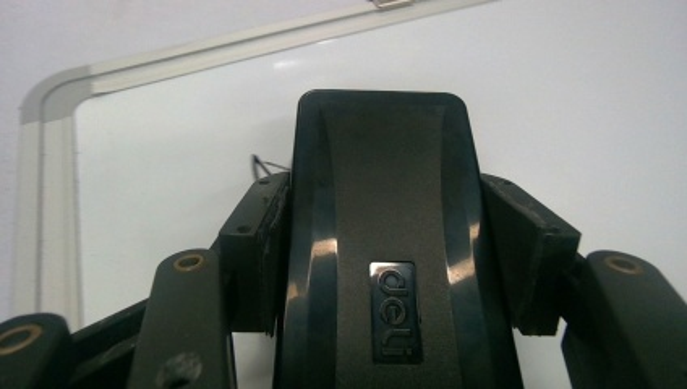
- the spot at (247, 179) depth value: 0.129 meters
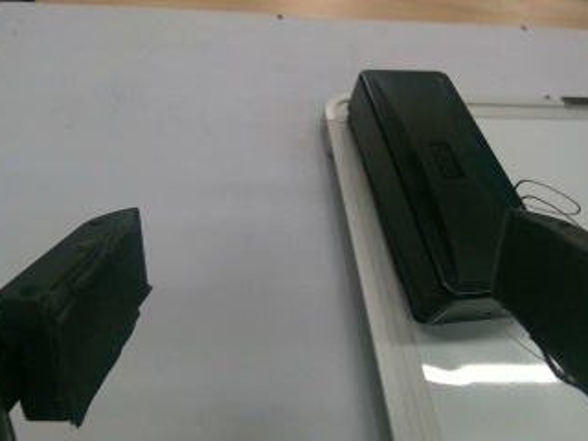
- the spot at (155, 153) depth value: 0.206 meters
